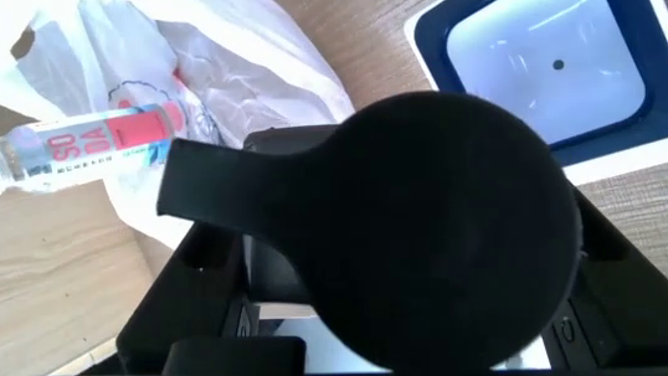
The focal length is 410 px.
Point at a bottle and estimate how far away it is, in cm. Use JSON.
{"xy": [50, 156], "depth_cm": 32.1}
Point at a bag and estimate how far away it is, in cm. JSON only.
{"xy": [158, 31], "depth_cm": 42.5}
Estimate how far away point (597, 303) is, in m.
0.073
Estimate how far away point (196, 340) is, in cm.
6.6
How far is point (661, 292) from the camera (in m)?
0.074
